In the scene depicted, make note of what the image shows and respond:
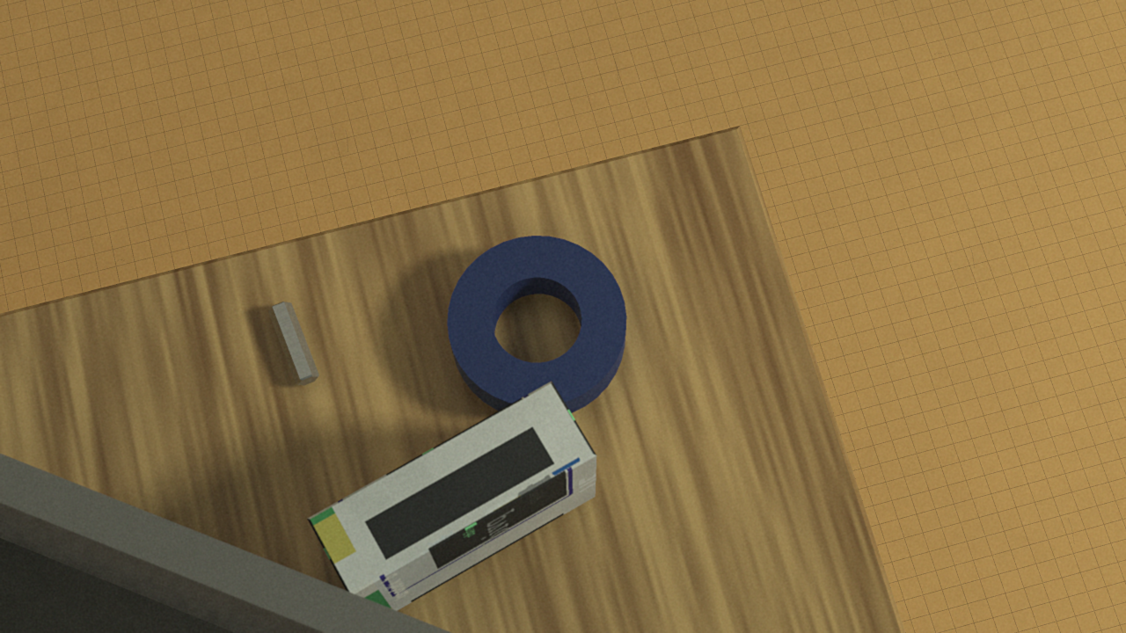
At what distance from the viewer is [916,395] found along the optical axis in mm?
1290

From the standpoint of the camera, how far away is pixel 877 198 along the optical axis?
1.337 meters

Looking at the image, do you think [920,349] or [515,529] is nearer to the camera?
[515,529]

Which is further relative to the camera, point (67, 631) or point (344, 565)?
point (67, 631)

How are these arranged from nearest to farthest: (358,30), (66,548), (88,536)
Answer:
(88,536) → (66,548) → (358,30)

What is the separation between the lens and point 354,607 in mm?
448

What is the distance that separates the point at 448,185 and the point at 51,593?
0.758m

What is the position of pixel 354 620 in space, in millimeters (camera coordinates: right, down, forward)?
(-53, 77, 447)

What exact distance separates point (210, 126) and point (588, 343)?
80.2cm

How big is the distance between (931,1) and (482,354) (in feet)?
2.840

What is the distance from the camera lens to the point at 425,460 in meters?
0.565

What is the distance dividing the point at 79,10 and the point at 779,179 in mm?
566

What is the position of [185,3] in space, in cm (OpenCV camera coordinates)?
(-29.8, -24.8, 139.3)

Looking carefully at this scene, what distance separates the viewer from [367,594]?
56.5 cm

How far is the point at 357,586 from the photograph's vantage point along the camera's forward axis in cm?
55.3

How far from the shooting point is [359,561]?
556 mm

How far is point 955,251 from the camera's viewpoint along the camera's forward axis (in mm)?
1323
